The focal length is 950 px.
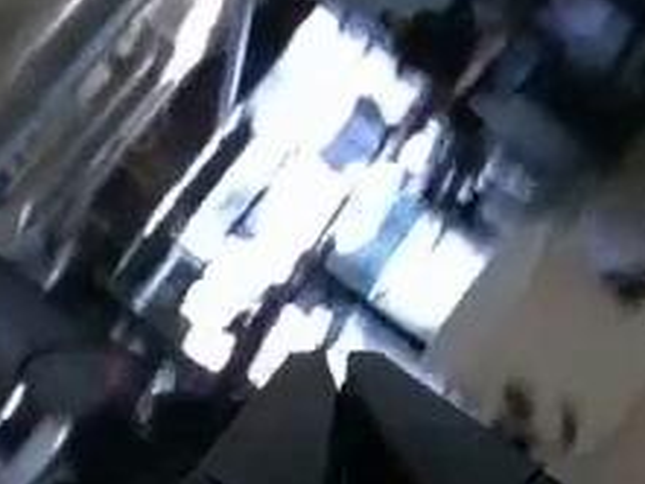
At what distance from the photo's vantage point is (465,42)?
397.4 centimetres

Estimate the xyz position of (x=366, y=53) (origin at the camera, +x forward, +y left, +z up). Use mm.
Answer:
(4019, -178, 796)

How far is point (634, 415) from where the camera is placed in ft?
2.114

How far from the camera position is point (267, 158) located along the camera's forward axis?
3979mm

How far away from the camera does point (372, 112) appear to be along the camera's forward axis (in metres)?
4.016

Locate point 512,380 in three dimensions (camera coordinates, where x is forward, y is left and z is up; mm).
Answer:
(654, -127, -94)

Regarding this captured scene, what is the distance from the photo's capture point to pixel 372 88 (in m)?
4.032

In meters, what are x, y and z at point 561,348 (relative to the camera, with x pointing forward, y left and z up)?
(0.646, -0.158, -0.071)

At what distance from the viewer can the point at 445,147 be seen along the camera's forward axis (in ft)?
13.030

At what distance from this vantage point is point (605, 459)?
64.1 cm

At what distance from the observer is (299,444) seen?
0.261 ft

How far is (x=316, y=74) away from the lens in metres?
4.055
